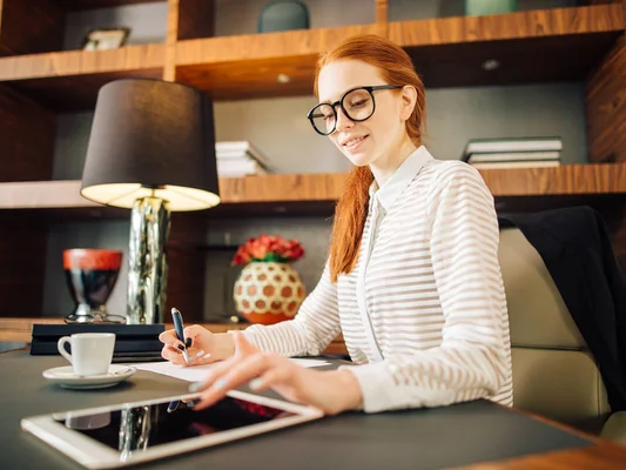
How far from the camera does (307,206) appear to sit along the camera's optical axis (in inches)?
76.4

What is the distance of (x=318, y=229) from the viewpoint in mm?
2207

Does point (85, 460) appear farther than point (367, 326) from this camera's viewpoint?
No

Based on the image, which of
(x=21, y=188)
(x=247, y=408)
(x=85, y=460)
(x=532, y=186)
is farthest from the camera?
(x=21, y=188)

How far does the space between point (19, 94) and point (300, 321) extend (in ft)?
6.37

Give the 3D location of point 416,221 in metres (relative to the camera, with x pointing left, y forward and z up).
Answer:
(-0.18, 0.86, 0.02)

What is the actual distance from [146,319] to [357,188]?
742 mm

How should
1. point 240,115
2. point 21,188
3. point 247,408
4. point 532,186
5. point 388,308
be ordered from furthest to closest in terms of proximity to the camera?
point 240,115 > point 21,188 > point 532,186 > point 388,308 > point 247,408

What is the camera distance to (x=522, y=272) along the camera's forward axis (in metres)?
1.03

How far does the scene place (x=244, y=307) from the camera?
5.85 feet

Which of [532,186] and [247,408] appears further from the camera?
[532,186]

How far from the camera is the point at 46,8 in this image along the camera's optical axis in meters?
2.40

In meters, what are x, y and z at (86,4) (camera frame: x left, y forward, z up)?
(1.17, 2.49, 1.20)

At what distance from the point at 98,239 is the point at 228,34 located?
1200mm

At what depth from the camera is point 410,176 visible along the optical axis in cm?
93

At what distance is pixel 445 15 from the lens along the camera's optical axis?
85.0 inches

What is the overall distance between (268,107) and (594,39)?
1355mm

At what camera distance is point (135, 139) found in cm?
128

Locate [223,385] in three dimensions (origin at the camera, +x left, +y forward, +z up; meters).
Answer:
(0.08, 0.46, -0.14)

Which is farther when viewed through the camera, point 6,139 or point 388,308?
point 6,139

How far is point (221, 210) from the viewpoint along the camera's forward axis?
6.68 feet

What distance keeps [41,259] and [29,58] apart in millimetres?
957

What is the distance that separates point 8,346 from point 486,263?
2.27 meters
